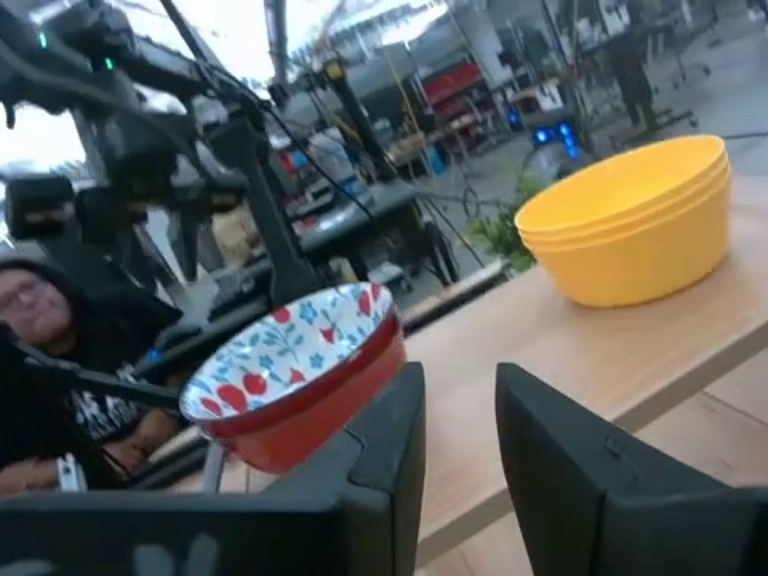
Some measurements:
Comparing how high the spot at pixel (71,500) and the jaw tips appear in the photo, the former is lower.
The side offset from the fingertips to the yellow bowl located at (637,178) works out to 0.141 m to the right.
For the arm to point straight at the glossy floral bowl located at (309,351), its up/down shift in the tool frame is 0.094 m down.
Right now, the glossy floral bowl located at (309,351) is 0.230 m from the gripper tips.
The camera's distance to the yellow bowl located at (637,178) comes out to 0.344 m.
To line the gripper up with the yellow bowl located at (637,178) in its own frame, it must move 0.005 m up.
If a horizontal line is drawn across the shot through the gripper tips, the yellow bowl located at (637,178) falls above it.
